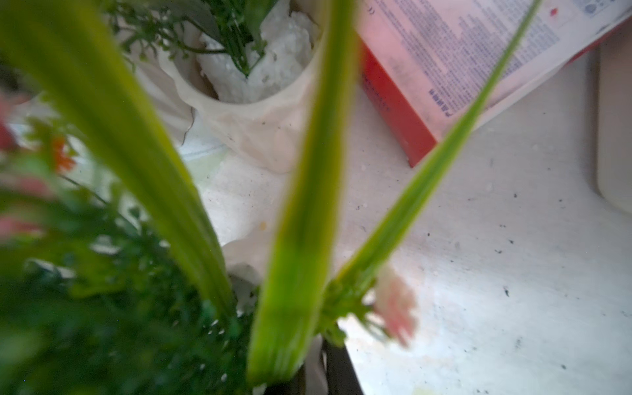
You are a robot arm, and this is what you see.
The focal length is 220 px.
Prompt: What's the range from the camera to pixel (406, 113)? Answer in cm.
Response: 12.1

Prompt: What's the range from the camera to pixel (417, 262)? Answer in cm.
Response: 15.0

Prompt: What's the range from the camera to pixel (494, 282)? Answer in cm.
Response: 14.3

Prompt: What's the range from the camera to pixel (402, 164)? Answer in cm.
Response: 15.5

